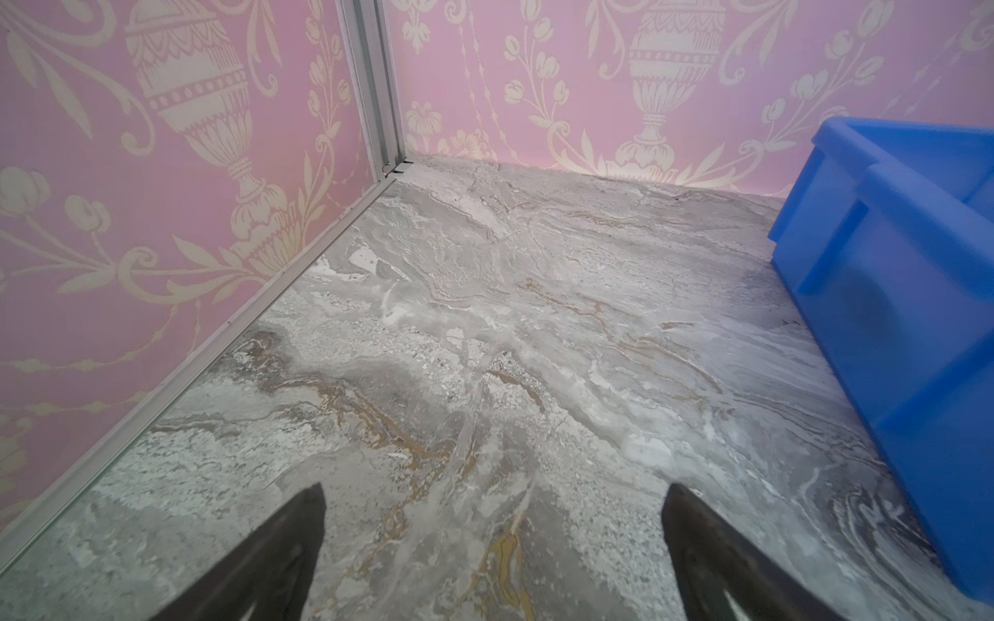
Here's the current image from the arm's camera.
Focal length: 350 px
Input: Sideways, where's the blue bin at [903, 300] compared to the fingertips? No need to be exact.
Output: 19 cm right
Input: What forward distance along the gripper's axis separates the fingertips from the blue bin at [903, 300]? No need to be exact.
Output: about 8 cm
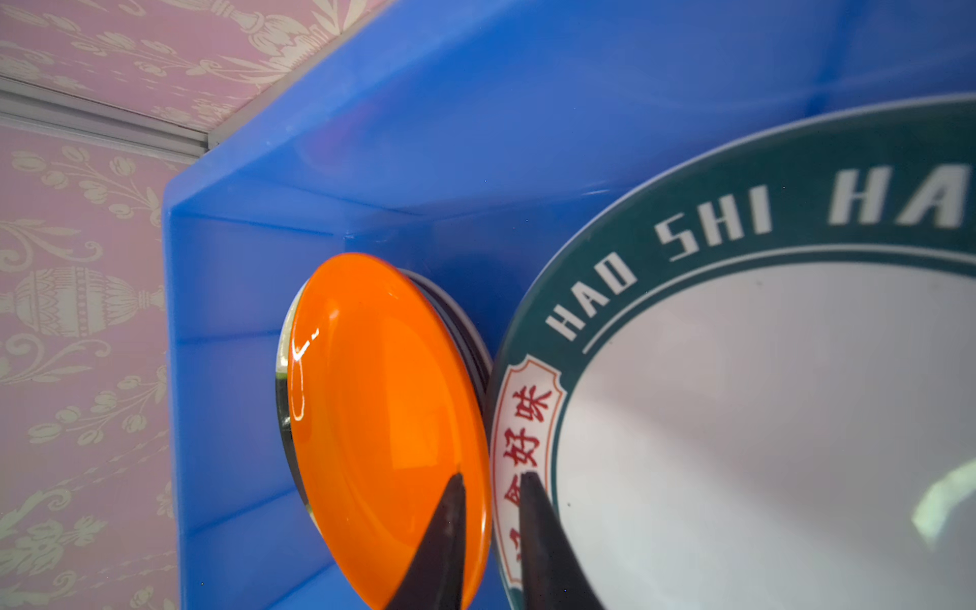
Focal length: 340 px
Input: Sideways, where's the white plate at [740, 422] compared to the fingertips? No need to be exact.
Output: 7 cm right
Input: What forward distance along the gripper's axis separates the fingertips from the white plate at [740, 422]? No need to be exact.
Output: about 1 cm
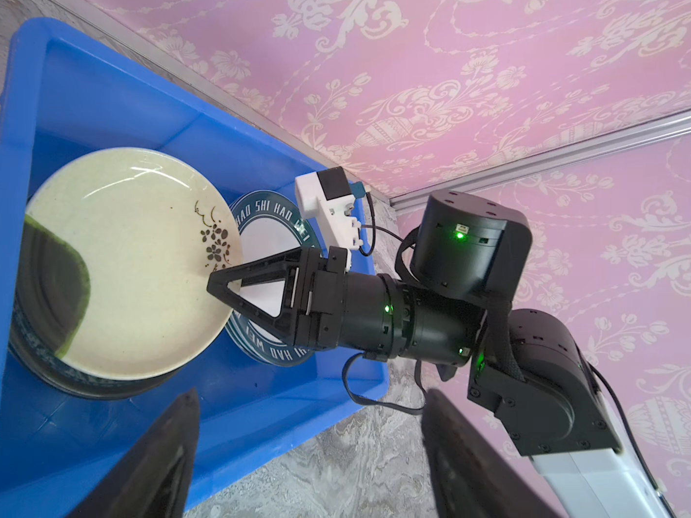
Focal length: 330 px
Input: Sideways, where's the glossy round cream floral plate at [130, 262] compared to the fingertips? No need to be exact.
Output: 13 cm left
Input: What forward distance along the gripper's axis separates the fingertips from the glossy round cream floral plate at [130, 262]? No need to be exact.
Output: about 14 cm
